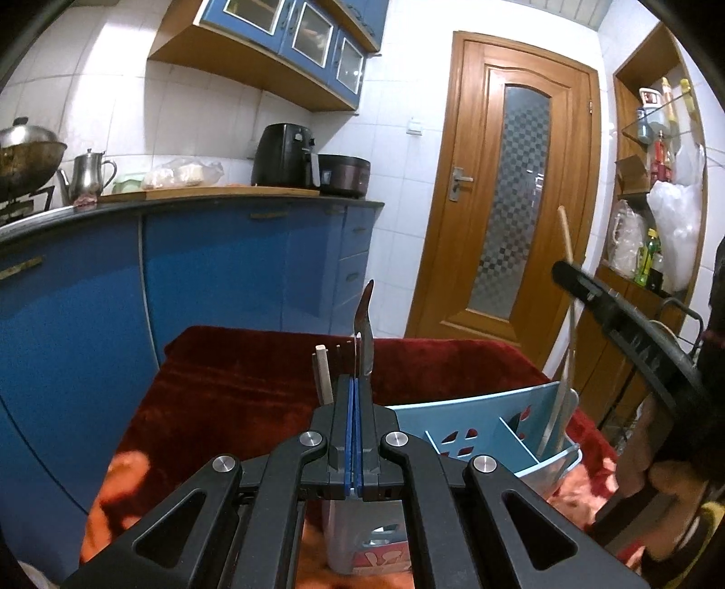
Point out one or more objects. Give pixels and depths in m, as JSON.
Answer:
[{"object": "white stick", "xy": [322, 372], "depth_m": 0.121}, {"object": "red tablecloth", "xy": [244, 375], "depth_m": 0.308}, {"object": "wooden door", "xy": [511, 217], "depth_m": 1.196}, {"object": "metal spoon", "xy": [364, 325], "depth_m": 0.126}, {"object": "light blue utensil caddy", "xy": [493, 435], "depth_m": 0.173}]

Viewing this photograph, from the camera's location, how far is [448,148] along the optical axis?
3.921 ft

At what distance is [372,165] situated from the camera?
1.38 m

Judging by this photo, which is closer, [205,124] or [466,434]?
[466,434]

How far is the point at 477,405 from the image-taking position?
163 mm

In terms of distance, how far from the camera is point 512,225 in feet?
3.96

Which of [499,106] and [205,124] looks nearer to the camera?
[205,124]

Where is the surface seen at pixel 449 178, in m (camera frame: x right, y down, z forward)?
(0.470, -0.664, 1.249)

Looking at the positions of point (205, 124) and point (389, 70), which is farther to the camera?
point (389, 70)

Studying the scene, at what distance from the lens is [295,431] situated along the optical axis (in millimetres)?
247

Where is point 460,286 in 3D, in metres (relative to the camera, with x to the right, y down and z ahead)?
(0.552, -0.125, 1.413)

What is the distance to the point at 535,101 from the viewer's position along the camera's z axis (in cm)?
90.8

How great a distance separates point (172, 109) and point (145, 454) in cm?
109.6

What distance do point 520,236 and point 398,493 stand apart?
1469 millimetres

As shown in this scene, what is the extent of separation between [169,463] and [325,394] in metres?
0.18

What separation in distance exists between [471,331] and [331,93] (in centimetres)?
143.0

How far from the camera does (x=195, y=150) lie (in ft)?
2.75

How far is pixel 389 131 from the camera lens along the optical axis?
1272mm
